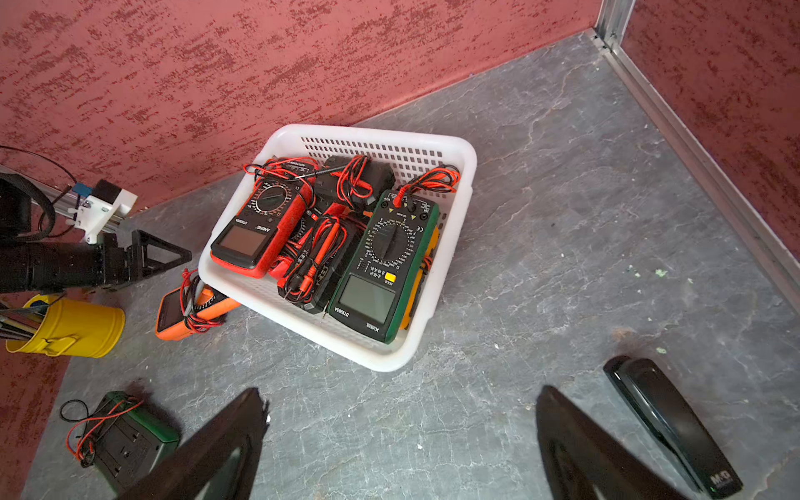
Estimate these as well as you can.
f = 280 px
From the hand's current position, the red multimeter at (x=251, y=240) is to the left.
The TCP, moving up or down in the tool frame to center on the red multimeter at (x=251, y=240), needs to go 76 mm down.
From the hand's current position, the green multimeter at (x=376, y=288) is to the left.
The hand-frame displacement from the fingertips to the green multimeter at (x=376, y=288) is 24 mm left, 101 mm down and 210 mm forward.
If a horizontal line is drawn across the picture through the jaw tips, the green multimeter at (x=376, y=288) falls above it.
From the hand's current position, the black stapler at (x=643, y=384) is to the right.
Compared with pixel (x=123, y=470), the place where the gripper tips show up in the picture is higher.
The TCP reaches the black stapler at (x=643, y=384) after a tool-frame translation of 217 mm right, 124 mm down and 109 mm forward.
